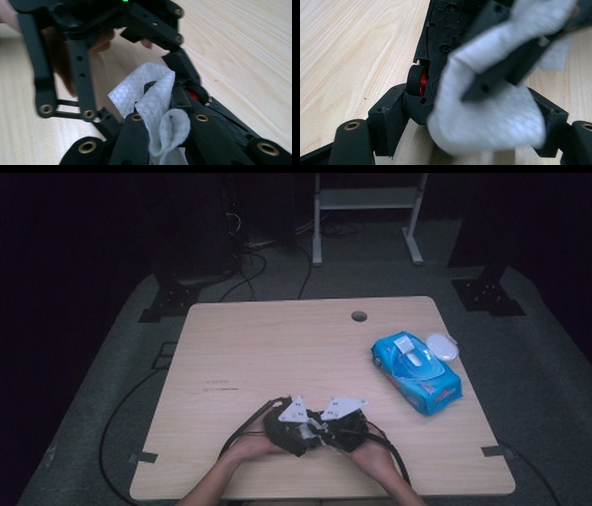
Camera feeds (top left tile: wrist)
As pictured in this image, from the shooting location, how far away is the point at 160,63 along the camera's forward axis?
0.610 ft

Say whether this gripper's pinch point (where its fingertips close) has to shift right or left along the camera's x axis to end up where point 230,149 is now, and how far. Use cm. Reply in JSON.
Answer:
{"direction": "right", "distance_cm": 2.0}

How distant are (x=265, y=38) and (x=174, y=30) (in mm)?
177

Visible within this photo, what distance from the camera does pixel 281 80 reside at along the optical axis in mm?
171

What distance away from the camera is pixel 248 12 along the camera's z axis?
0.250m

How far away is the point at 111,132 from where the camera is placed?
9.5cm

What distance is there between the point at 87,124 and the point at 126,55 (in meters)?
0.095

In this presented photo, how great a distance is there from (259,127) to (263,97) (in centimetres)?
3.7

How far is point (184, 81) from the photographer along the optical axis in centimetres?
12.8

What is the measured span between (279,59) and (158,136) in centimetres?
21.3

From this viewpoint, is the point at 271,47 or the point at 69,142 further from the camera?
the point at 271,47

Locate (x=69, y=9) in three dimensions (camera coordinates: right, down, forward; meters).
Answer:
(-0.043, -0.041, 0.084)

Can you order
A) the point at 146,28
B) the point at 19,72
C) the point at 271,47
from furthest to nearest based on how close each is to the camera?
1. the point at 271,47
2. the point at 19,72
3. the point at 146,28

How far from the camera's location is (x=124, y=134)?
0.199 ft

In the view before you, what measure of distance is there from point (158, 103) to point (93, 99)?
4.0 centimetres

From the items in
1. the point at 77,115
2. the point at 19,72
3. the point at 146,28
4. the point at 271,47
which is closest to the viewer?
the point at 77,115

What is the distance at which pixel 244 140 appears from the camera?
0.081 m

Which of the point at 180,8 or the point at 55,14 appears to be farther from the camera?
the point at 180,8

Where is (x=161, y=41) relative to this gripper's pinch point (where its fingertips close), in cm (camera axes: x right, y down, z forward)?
(0.4, -4.0, 1.1)

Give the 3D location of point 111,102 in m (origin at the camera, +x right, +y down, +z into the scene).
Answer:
(-0.035, 0.021, 0.155)

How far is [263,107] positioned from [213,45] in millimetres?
98

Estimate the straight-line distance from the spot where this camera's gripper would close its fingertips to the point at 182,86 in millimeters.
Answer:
27

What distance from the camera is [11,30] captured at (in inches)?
8.63

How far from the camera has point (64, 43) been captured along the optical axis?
3.73 inches

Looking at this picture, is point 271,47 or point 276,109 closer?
point 276,109

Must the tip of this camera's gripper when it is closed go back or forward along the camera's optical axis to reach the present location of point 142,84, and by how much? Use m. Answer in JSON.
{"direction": "back", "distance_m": 0.024}

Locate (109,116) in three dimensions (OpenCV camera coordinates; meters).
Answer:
(-0.024, 0.022, 0.097)
